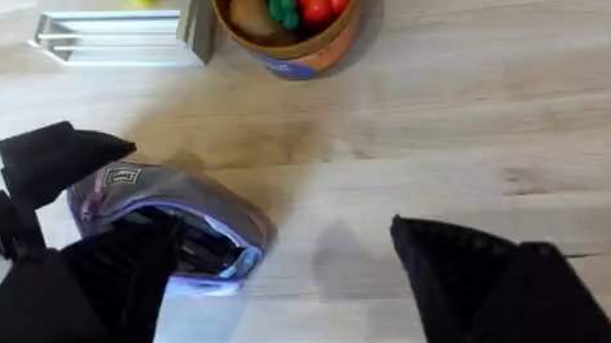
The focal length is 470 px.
The z-distance from the camera to the pale slatted rack at (119, 36) is 0.521 m.
The real-world distance between the surface at (115, 49) and the pale slatted rack at (119, 36) is approximately 0.022 m.
Depth-wise, of the surface at (115, 49) and the surface at (527, 92), the nearer is the surface at (527, 92).
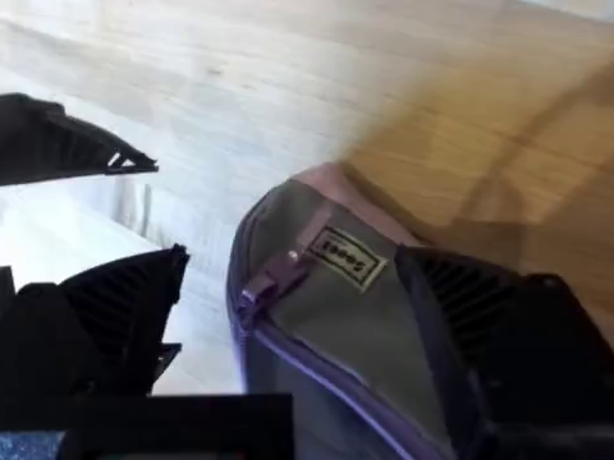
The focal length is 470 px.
The z-distance from the camera to the small sewn label at (342, 253) is 0.227 m.
The real-world distance between the small sewn label at (342, 253) and the surface at (92, 68) is approximately 0.303 m.
Depth-wise, of the surface at (508, 201) and the surface at (92, 68), the nearer is the surface at (508, 201).
